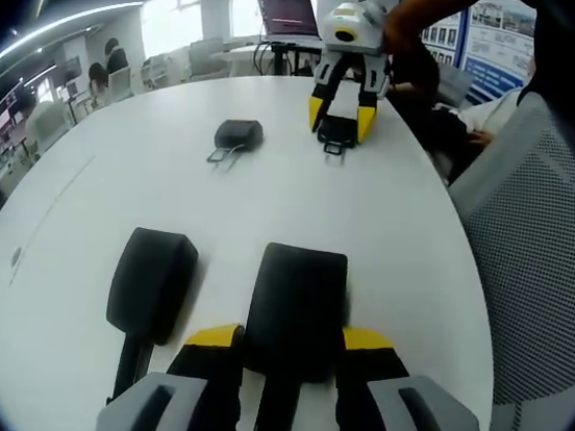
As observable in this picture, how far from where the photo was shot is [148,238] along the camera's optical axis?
128mm

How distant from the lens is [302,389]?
0.09m

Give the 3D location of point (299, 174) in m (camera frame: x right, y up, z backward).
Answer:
(0.012, 0.042, -0.221)

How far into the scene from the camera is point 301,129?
0.973ft

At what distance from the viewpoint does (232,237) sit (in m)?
0.17

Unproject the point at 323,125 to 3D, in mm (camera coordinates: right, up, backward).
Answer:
(46, 116, -265)

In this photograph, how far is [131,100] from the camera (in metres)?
0.58

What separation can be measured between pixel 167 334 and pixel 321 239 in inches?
5.06

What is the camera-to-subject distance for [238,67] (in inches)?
75.47

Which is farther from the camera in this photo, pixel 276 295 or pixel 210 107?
pixel 210 107

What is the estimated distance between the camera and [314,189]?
205 millimetres

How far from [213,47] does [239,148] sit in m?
3.60

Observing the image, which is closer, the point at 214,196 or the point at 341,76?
the point at 214,196

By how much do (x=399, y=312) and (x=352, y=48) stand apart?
0.986ft

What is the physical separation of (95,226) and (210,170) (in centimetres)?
14.8

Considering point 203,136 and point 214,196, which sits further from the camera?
point 203,136

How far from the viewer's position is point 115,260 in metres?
0.14

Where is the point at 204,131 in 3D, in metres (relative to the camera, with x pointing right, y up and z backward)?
(-0.124, 0.128, -0.301)

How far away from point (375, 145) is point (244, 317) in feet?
0.86

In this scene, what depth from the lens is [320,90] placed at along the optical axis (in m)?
0.27

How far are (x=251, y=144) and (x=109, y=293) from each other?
21.5 centimetres

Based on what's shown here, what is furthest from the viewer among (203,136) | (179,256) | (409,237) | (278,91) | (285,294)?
(278,91)

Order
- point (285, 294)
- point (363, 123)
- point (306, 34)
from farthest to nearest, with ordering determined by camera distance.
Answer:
point (306, 34)
point (363, 123)
point (285, 294)
